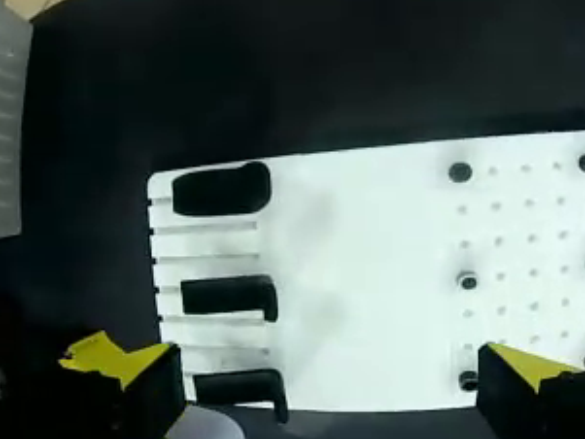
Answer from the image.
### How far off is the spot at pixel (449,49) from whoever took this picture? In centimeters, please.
Approx. 22.0 cm

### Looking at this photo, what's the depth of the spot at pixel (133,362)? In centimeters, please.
Approx. 9.1 cm

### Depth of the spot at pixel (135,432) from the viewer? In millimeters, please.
Approx. 77 mm

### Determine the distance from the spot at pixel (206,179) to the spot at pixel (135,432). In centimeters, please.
Approx. 17.0 cm

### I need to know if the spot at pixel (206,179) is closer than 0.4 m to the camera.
Yes

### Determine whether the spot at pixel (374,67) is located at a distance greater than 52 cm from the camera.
No

